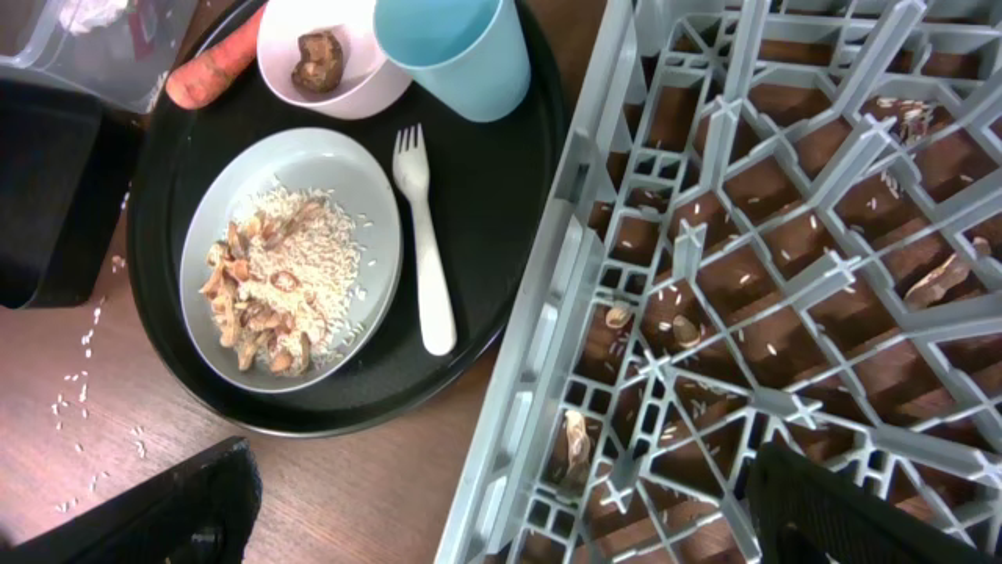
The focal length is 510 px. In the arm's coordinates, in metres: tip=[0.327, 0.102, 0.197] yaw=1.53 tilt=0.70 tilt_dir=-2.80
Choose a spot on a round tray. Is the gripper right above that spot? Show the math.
Round tray: at (492, 159)
Where the gripper would land: (605, 419)
Error right in the picture ≈ -0.069 m
Error up in the picture ≈ 0.162 m
Picture right, in the arm's axes = (cos(yaw), sin(yaw)) = (cos(1.53), sin(1.53)) = (0.041, 0.999)
Picture up, in the arm's axes = (-sin(yaw), cos(yaw)) = (-0.999, 0.041)
Move = error right * picture right + error up * picture up = -0.069 * (0.041, 0.999) + 0.162 * (-0.999, 0.041) = (-0.165, -0.062) m
Target = tip + move = (0.327, 0.102) + (-0.165, -0.062) = (0.162, 0.040) m
Distance to move = sqrt((-0.165)^2 + (-0.062)^2) = 0.176 m
Lined up (within 0.02 m)? 0.176 >= 0.02, so no
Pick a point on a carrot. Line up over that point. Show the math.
Carrot: at (204, 77)
Where the gripper would land: (605, 419)
Error right in the picture ≈ -0.306 m
Error up in the picture ≈ 0.258 m
Picture right, in the arm's axes = (cos(yaw), sin(yaw)) = (cos(1.53), sin(1.53)) = (0.041, 0.999)
Picture up, in the arm's axes = (-sin(yaw), cos(yaw)) = (-0.999, 0.041)
Move = error right * picture right + error up * picture up = -0.306 * (0.041, 0.999) + 0.258 * (-0.999, 0.041) = (-0.270, -0.295) m
Target = tip + move = (0.327, 0.102) + (-0.270, -0.295) = (0.057, -0.193) m
Distance to move = sqrt((-0.270)^2 + (-0.295)^2) = 0.400 m
Lined up already (within 0.02 m)? 0.400 >= 0.02, so no
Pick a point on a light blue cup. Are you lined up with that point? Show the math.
Light blue cup: at (450, 39)
Where the gripper would land: (605, 419)
Error right in the picture ≈ -0.084 m
Error up in the picture ≈ 0.229 m
Picture right, in the arm's axes = (cos(yaw), sin(yaw)) = (cos(1.53), sin(1.53)) = (0.041, 0.999)
Picture up, in the arm's axes = (-sin(yaw), cos(yaw)) = (-0.999, 0.041)
Move = error right * picture right + error up * picture up = -0.084 * (0.041, 0.999) + 0.229 * (-0.999, 0.041) = (-0.232, -0.075) m
Target = tip + move = (0.327, 0.102) + (-0.232, -0.075) = (0.095, 0.027) m
Distance to move = sqrt((-0.232)^2 + (-0.075)^2) = 0.244 m
Lined up (within 0.02 m)? 0.244 >= 0.02, so no
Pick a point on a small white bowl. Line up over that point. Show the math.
Small white bowl: at (373, 85)
Where the gripper would land: (605, 419)
Error right in the picture ≈ -0.135 m
Error up in the picture ≈ 0.205 m
Picture right, in the arm's axes = (cos(yaw), sin(yaw)) = (cos(1.53), sin(1.53)) = (0.041, 0.999)
Picture up, in the arm's axes = (-sin(yaw), cos(yaw)) = (-0.999, 0.041)
Move = error right * picture right + error up * picture up = -0.135 * (0.041, 0.999) + 0.205 * (-0.999, 0.041) = (-0.210, -0.126) m
Target = tip + move = (0.327, 0.102) + (-0.210, -0.126) = (0.117, -0.024) m
Distance to move = sqrt((-0.210)^2 + (-0.126)^2) = 0.245 m
Lined up already (within 0.02 m)? 0.245 >= 0.02, so no
